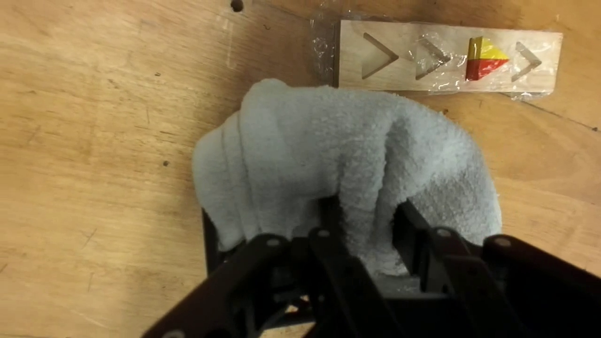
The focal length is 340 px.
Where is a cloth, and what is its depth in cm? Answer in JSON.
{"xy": [313, 143], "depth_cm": 15.1}
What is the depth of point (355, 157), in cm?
14.7
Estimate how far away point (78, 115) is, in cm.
25.1
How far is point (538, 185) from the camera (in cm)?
36.3
